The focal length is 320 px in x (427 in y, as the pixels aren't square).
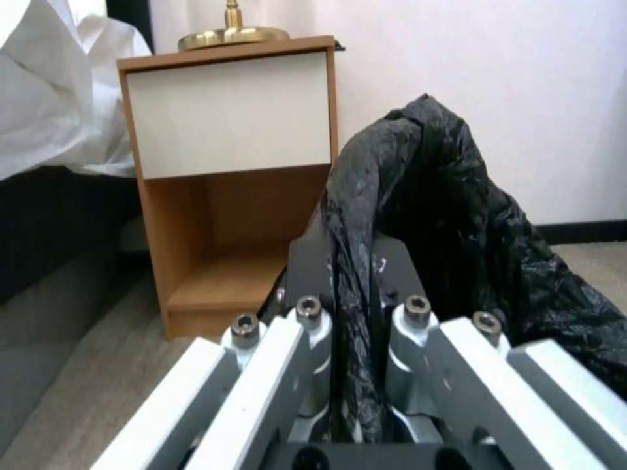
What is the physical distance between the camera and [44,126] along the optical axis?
0.42m

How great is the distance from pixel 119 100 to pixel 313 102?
0.40 meters

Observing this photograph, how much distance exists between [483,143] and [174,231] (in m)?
0.81

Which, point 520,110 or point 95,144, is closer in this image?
point 95,144

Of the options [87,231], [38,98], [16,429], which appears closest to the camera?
[38,98]

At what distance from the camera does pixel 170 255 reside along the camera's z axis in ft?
2.29

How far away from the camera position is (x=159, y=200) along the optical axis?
65.8cm

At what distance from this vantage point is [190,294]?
70.4cm

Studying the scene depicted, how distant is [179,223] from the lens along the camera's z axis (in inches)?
29.12

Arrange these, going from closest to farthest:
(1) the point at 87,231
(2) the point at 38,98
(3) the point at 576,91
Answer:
1. (2) the point at 38,98
2. (1) the point at 87,231
3. (3) the point at 576,91

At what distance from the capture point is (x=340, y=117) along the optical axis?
0.87 metres

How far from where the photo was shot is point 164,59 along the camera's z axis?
0.55m

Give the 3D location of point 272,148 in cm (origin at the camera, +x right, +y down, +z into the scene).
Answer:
(-7.0, -11.7, 57.9)

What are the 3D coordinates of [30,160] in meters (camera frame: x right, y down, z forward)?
(-0.374, -0.073, 0.421)

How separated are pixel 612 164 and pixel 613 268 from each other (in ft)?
0.70

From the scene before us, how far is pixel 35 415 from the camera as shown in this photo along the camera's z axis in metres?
0.54

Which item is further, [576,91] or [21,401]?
[576,91]

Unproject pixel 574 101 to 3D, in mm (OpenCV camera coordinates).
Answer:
(678, -256, 807)

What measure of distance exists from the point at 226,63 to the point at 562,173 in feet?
2.91

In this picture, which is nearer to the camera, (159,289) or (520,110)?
(159,289)

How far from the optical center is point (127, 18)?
0.82 metres

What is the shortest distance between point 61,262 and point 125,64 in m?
0.28

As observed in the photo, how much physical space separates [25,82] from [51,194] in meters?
0.18
